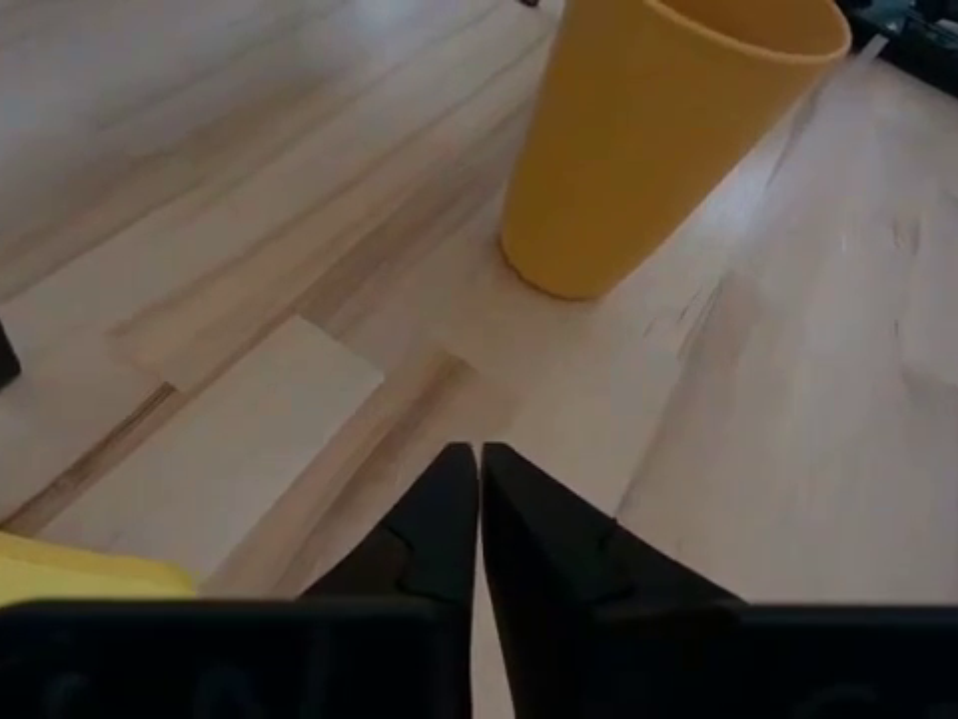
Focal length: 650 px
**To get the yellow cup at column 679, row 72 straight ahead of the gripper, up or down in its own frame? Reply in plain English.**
It's up in the gripper's frame.

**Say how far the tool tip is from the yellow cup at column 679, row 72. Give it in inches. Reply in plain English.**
I'd put it at 5.5 in.

